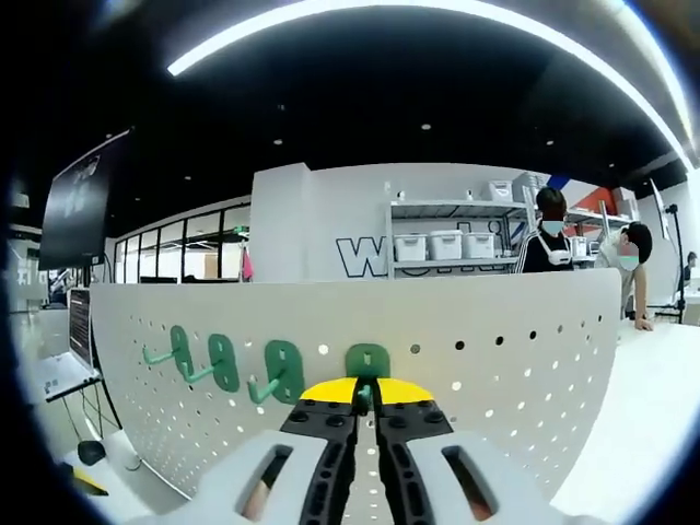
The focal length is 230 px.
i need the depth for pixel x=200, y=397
0.4ft.

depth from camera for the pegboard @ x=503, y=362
0.4ft.

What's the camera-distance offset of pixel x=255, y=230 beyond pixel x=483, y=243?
2.2ft.

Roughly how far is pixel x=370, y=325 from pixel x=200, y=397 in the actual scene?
0.5ft.

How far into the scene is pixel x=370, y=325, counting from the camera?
0.4ft.

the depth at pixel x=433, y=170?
8.3ft.

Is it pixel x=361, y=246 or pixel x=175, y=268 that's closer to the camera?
Pixel x=361, y=246.

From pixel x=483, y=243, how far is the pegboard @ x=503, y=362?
7.0ft.

